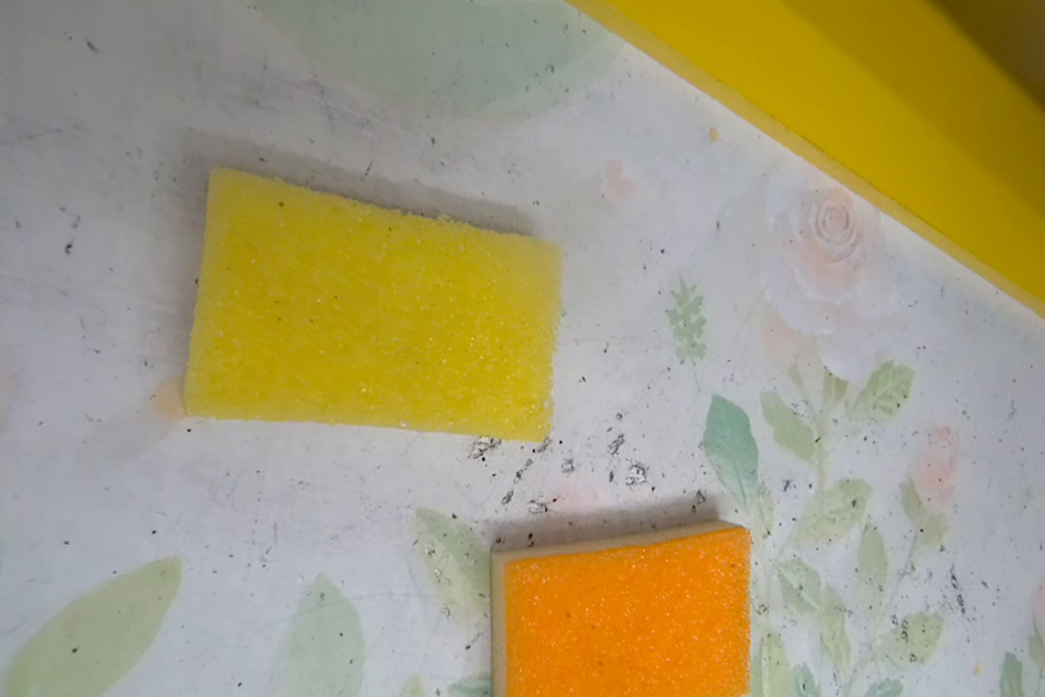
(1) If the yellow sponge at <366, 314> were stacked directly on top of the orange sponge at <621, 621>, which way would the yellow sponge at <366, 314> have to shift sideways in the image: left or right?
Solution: Right.
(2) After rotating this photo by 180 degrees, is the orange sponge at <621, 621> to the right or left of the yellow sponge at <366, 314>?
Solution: Left.
